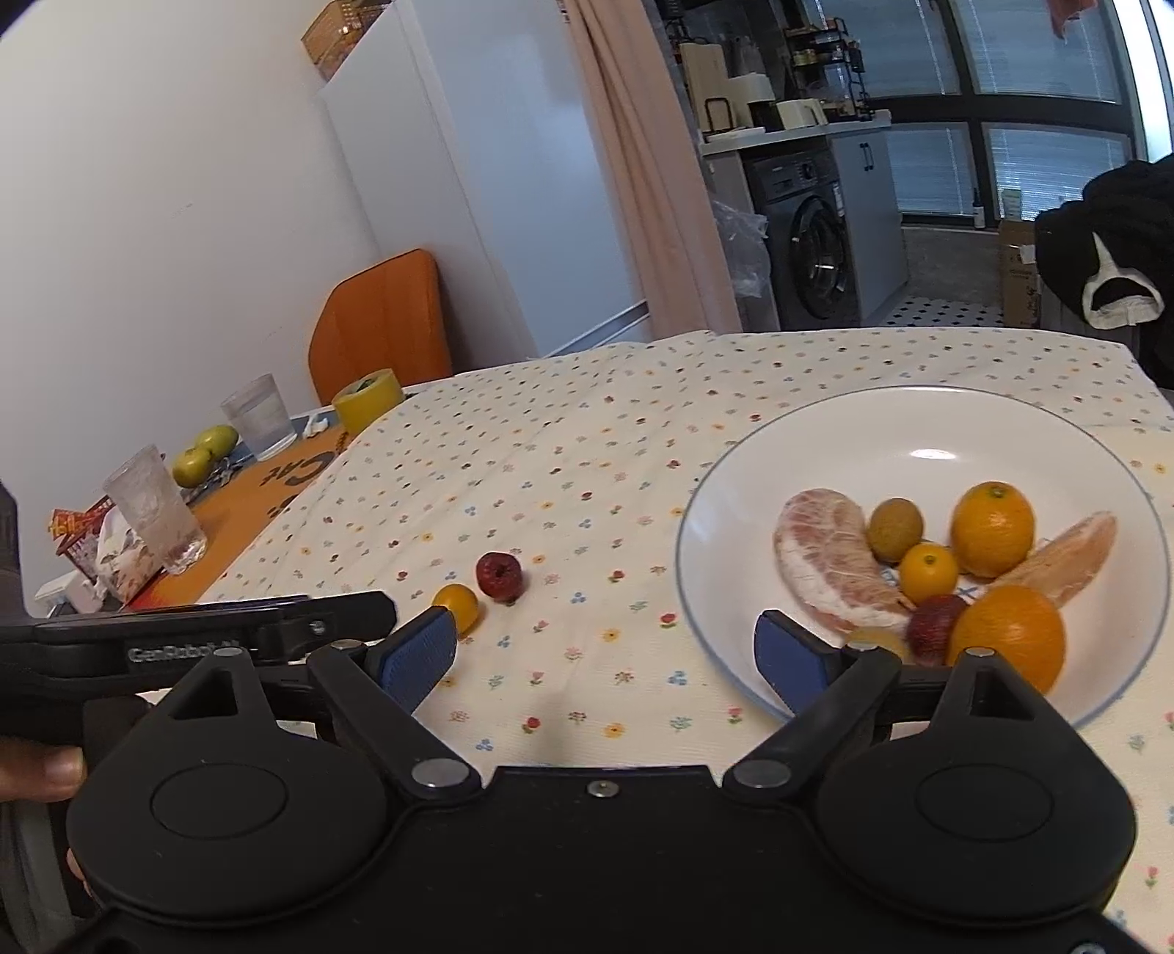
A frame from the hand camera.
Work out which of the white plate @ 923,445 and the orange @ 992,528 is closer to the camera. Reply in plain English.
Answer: Of the two, the white plate @ 923,445 and the orange @ 992,528, the one nearest the camera is the orange.
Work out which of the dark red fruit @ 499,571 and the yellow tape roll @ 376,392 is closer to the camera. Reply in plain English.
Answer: Of the two, the dark red fruit @ 499,571 and the yellow tape roll @ 376,392, the one nearest the camera is the dark red fruit.
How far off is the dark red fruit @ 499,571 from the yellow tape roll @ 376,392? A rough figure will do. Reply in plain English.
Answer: The distance from the yellow tape roll @ 376,392 to the dark red fruit @ 499,571 is 15 in.
